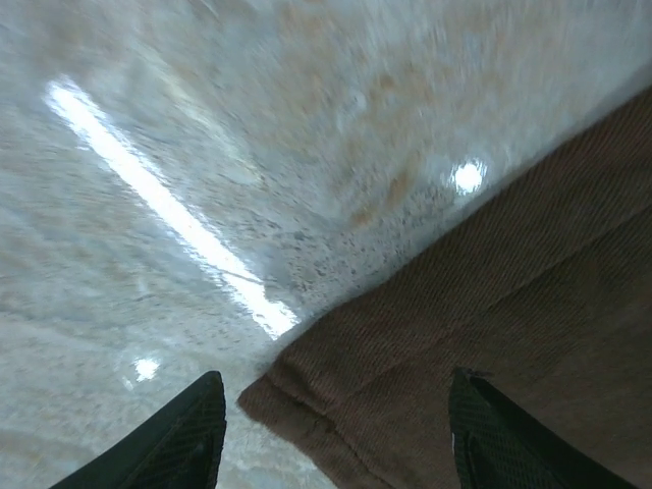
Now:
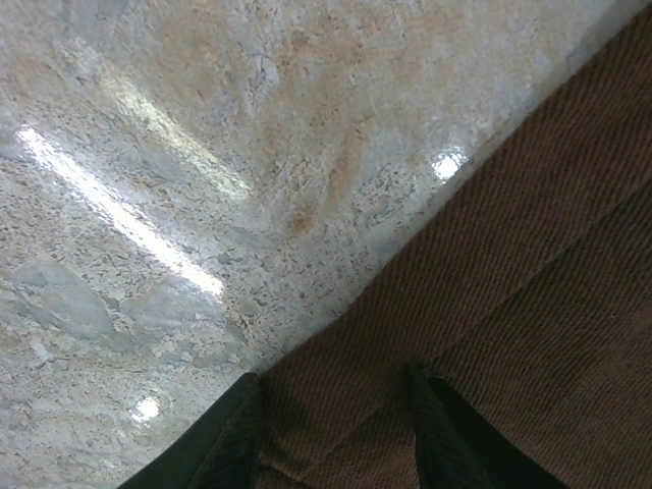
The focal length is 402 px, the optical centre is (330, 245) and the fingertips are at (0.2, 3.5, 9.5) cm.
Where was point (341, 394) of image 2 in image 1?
[368, 349]
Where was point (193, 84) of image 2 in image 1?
[300, 101]
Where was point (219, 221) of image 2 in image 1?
[300, 206]
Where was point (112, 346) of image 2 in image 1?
[197, 292]
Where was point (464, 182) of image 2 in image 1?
[492, 198]
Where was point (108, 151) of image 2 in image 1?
[227, 141]
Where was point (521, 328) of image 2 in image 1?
[518, 317]
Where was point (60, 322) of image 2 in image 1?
[162, 267]
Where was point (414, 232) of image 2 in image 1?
[447, 231]
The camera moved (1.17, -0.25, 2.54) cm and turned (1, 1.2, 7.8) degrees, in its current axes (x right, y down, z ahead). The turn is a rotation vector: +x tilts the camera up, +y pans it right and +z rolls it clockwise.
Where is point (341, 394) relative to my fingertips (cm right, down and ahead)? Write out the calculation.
In image 1: (368, 349)
Lens distortion: small
Corrected for the turn = (368, 349) rotated by (-1, -1.2, -7.8) degrees = (374, 351)
Shift in y = 351 - 394 = -43 px
Pixels from centre = 351 - 245 = 106 px
Depth = (focal length * move down - pixels from centre * move ahead) / shift = (402 * (-0.25) - 106 * 2.54) / (-43) = (-100.5 - 269.24) / (-43) = -369.74 / (-43) = 8.6 cm
Right of the camera = (x - centre x) * depth / focal length = (341 - 330) * 8.6 / 402 = 0.2 cm
Down from the camera = (y - centre y) * depth / focal length = (394 - 245) * 8.6 / 402 = 3.2 cm
Offset = (right, down, depth) - fingertips = (0.2, 3.2, 8.6) - (0.2, 3.5, 9.5) = (0.0, -0.3, -0.9) cm
Would the fingertips close on that exact spot? yes
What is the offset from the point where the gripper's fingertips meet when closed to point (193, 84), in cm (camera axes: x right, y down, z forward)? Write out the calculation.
In image 1: (300, 101)
Lens distortion: small
Corrected for the turn = (300, 101) rotated by (-1, -1.2, -7.8) degrees = (273, 114)
Shift in x = 273 - 193 = 80 px
Pixels from centre = 273 - 330 = -57 px
Depth = (focal length * move right - pixels from centre * move ahead) / shift = (402 * 1.17 - (-57) * 2.54) / 80 = (470.34 - (-144.78)) / 80 = 615.12 / 80 = 7.7 cm
Right of the camera = (x - centre x) * depth / focal length = (193 - 330) * 7.7 / 402 = -2.6 cm
Down from the camera = (y - centre y) * depth / focal length = (84 - 245) * 7.7 / 402 = -3.1 cm
Offset = (right, down, depth) - fingertips = (-2.6, -3.1, 7.7) - (0.2, 3.5, 9.5) = (-2.8, -6.6, -1.8) cm
Would the fingertips close on that exact spot? no
